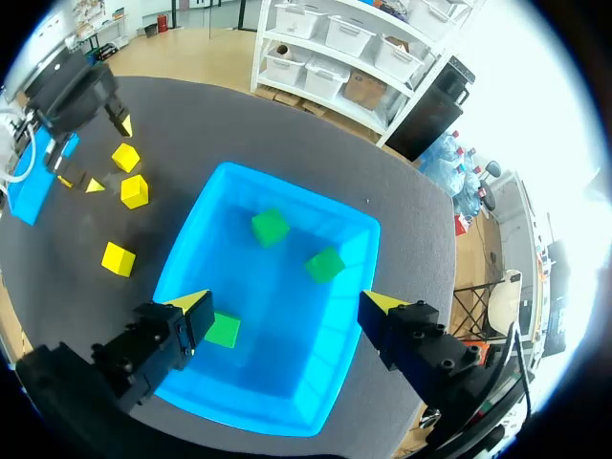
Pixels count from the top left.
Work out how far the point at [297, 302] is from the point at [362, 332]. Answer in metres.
Approximately 0.094 m.
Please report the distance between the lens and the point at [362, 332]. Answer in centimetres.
Around 21.5 cm.
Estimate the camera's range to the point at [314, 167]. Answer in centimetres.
Approximately 28.8 cm.
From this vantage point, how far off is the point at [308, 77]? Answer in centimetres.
Estimated at 112.9 cm.
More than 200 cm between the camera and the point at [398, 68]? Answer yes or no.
no
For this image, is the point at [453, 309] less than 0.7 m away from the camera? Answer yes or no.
no
